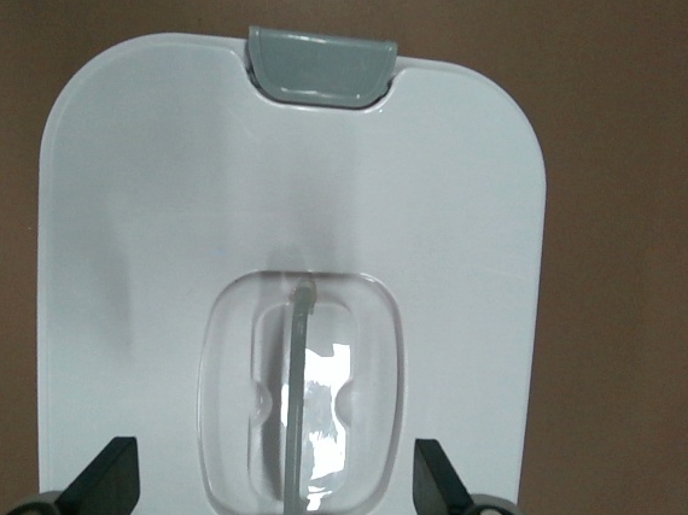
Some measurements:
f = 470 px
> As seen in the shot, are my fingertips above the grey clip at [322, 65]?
no
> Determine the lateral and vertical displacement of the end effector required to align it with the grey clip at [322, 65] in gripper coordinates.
1.8 centimetres right and 15.2 centimetres up
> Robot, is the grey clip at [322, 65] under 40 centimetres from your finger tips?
yes
